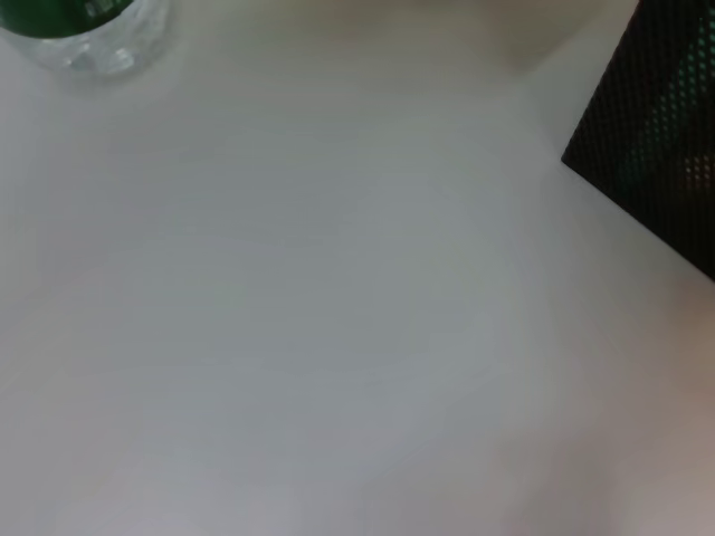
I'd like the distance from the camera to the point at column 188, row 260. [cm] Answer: approx. 21.9 cm
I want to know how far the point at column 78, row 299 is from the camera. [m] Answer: approx. 0.215 m
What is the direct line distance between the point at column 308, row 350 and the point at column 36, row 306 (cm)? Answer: approx. 8.7 cm
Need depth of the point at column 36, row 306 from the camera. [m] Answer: approx. 0.215 m
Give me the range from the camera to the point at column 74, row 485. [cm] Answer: approx. 19.9 cm
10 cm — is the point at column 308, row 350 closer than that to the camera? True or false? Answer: false
